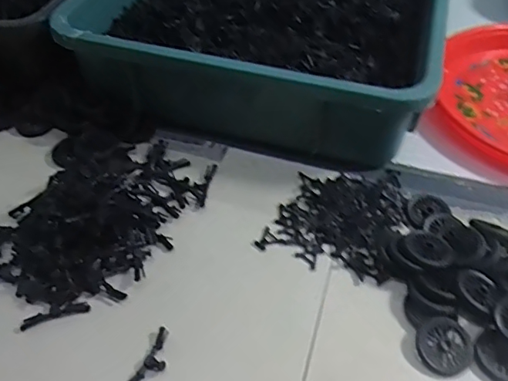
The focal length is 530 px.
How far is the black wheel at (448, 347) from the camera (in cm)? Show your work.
Endpoints: (445, 317), (445, 377)
True size ~ 4.2 cm
Size in the image = 377 - 317 = 60 px
Depth = focal length * true size / size in the image = 530 * 4.2 / 60 = 37.1 cm
